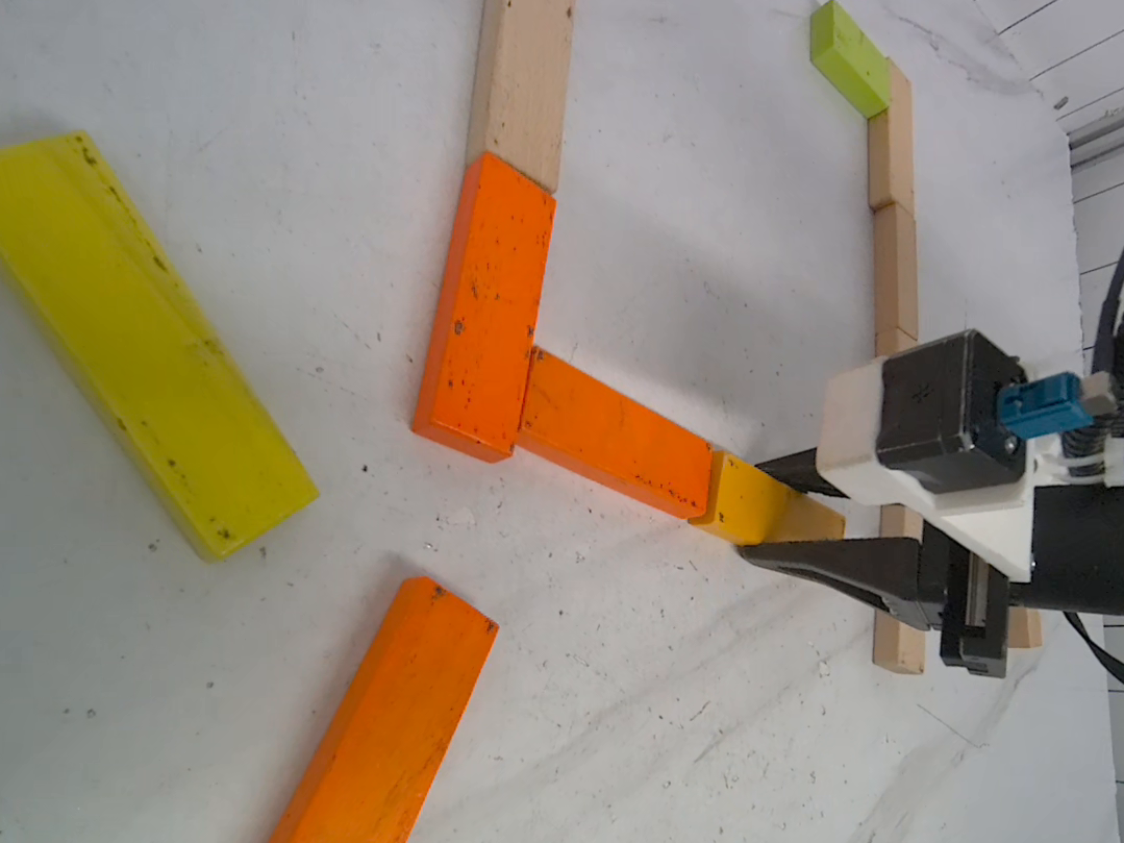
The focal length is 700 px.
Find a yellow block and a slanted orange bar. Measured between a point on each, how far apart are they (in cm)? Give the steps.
Yellow block: at (42, 194), depth ~ 14.4 cm
Slanted orange bar: at (361, 793), depth ~ 17.7 cm
Offset in the image plane ~ 13.8 cm
Depth offset = 17.7 - 14.4 = 3.3 cm
Distance = sqrt(offset in the image plane**2 + depth offset**2) = sqrt(13.8**2 + 3.3**2) = 14.2 cm
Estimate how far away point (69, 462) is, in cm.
15.4
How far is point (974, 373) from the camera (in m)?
0.175
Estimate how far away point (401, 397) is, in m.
0.208
